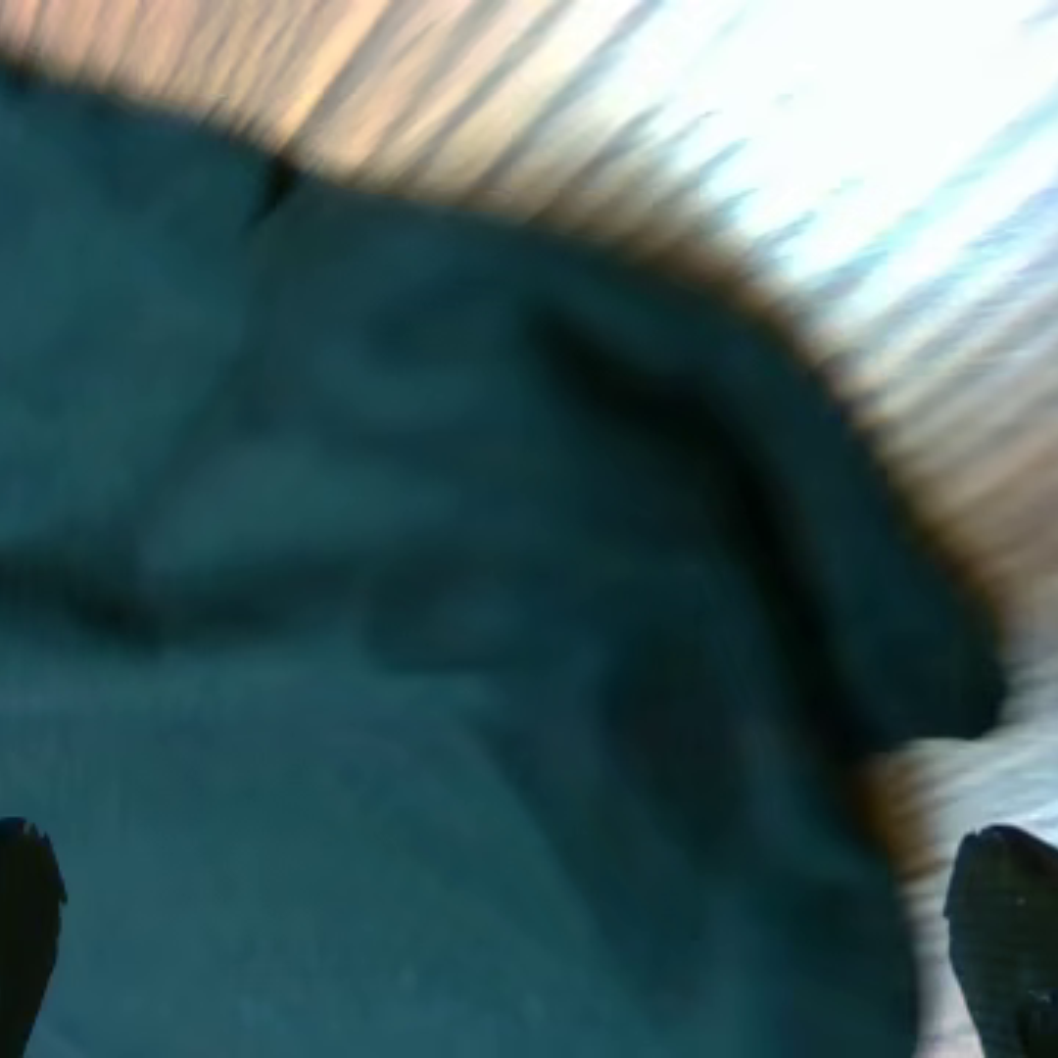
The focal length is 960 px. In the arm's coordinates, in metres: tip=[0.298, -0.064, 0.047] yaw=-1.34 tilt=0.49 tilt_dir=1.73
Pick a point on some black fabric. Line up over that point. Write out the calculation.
Black fabric: pixel (195, 509)
Going straight down, the gripper lands at: (679, 640)
Gap right in the image ≈ -0.093 m
Gap up in the image ≈ 0.003 m
Image right, in the arm's axes = (cos(yaw), sin(yaw)) = (cos(-1.34), sin(-1.34)) = (0.229, -0.973)
Image up, in the arm's axes = (-sin(yaw), cos(yaw)) = (0.973, 0.229)
Move = gap right · image right + gap up · image up = -0.093 · (0.229, -0.973) + 0.003 · (0.973, 0.229) = (-0.018, 0.091) m
Target = tip + move = (0.298, -0.064) + (-0.018, 0.091) = (0.280, 0.027) m
Length of the move = √((-0.018)² + 0.091²) = 0.093 m
Lined up already (within 0.02 m)? 0.093 ≥ 0.02, so no
